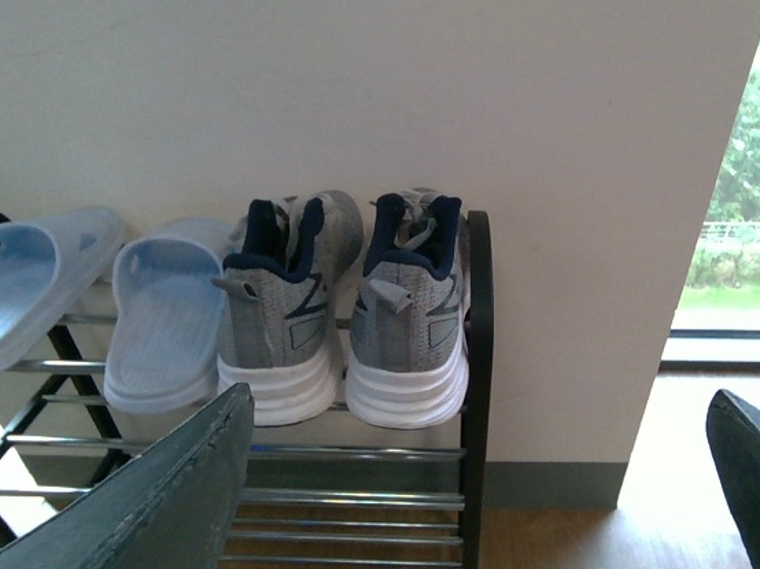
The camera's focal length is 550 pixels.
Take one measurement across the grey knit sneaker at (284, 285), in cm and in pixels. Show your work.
Real size ~ 17.1 cm
Opposite edges: (263, 423), (298, 197)
Size in pixels = sqrt((298 - 263)**2 + (423 - 197)**2) = 229 px
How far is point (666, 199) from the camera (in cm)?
54.6
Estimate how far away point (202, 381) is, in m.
0.387
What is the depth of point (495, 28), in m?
0.463
